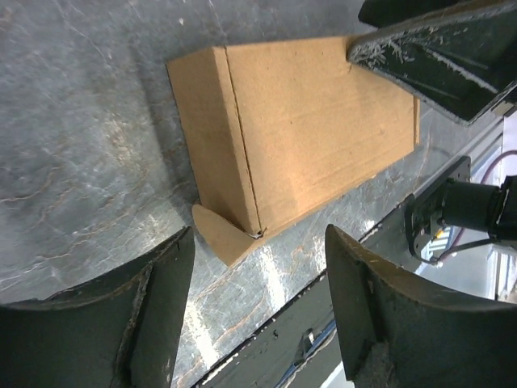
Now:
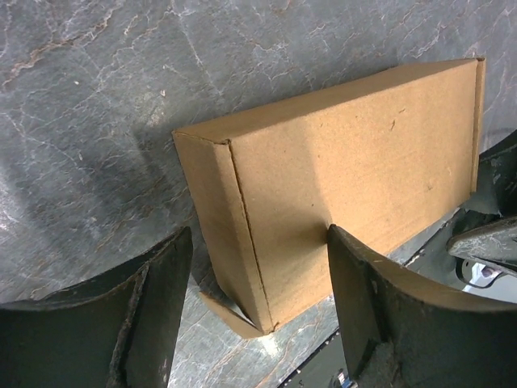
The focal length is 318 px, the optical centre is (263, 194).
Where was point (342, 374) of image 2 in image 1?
[311, 334]
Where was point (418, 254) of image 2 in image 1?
[376, 227]
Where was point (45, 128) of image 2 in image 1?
[85, 22]
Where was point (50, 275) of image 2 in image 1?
[69, 157]
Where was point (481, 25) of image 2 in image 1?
hidden
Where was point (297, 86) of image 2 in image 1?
hidden
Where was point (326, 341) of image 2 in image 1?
[299, 294]
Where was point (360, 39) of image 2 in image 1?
[332, 23]
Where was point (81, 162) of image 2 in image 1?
[110, 60]
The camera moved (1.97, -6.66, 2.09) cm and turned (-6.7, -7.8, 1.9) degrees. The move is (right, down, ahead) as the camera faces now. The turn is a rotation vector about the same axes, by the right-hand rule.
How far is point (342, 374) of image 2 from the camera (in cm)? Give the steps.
Match in image 1: (311, 334)
Lens distortion: small
Without the rotation = (311, 334) rotated by (6.7, 7.8, -1.9) degrees = (357, 293)
Parallax in y = 293 − 374 = -81 px
Pixels from centre = 293 − 194 = 99 px
Depth = (focal length × move down − pixels from centre × move ahead) ÷ parallax = (318 × (-6.66) − 99 × 2.09) ÷ (-81) = (-2117.88 − 206.91) ÷ (-81) = -2324.79 ÷ (-81) = 28.7 cm
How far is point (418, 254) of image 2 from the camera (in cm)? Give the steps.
Match in image 1: (376, 227)
Lens distortion: small
Without the rotation = (376, 227) rotated by (6.7, 7.8, -1.9) degrees = (427, 186)
Parallax in y = 186 − 254 = -68 px
Pixels from centre = 186 − 194 = -8 px
Depth = (focal length × move down − pixels from centre × move ahead) ÷ parallax = (318 × (-6.66) − (-8) × 2.09) ÷ (-68) = (-2117.88 − (-16.72)) ÷ (-68) = -2101.16 ÷ (-68) = 30.9 cm
